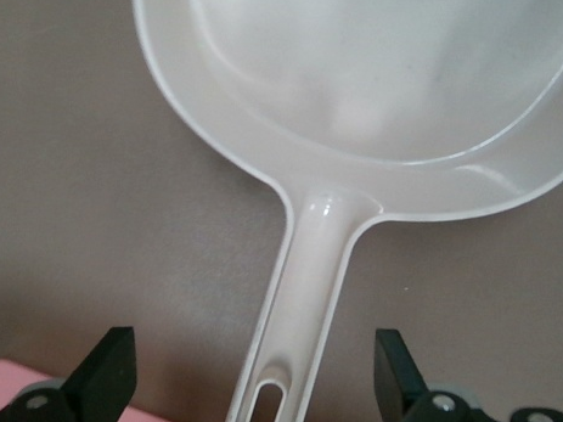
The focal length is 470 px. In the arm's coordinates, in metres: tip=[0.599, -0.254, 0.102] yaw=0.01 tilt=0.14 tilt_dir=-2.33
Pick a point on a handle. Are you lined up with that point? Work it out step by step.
Handle: pixel (316, 275)
Where the gripper would land: (269, 306)
Error right in the picture ≈ 0.021 m
Error up in the picture ≈ 0.014 m
Picture right, in the arm's axes = (cos(yaw), sin(yaw)) = (cos(0.01), sin(0.01)) = (1.000, 0.010)
Picture up, in the arm's axes = (-sin(yaw), cos(yaw)) = (-0.010, 1.000)
Move = error right × picture right + error up × picture up = 0.021 × (1.000, 0.010) + 0.014 × (-0.010, 1.000) = (0.021, 0.014) m
Goal = tip + move = (0.599, -0.254) + (0.021, 0.014) = (0.620, -0.240) m
Length of the move = √(0.021² + 0.014²) = 0.025 m
Lined up (within 0.02 m)? 0.025 ≥ 0.02, so no
